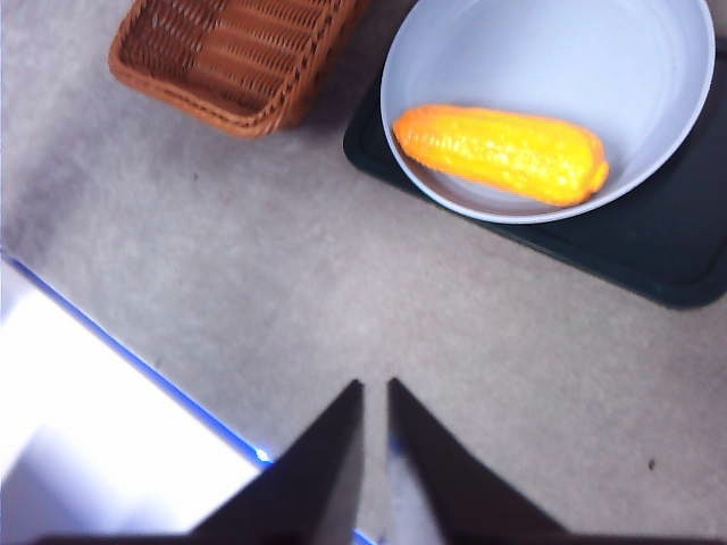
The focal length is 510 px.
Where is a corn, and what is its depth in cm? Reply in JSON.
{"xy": [546, 159], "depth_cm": 28.7}
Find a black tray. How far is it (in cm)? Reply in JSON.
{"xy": [654, 243], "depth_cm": 29.9}
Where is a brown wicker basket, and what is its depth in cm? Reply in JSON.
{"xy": [241, 63], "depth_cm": 43.1}
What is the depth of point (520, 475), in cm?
30.1
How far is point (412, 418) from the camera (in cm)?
9.7
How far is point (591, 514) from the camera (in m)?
0.284
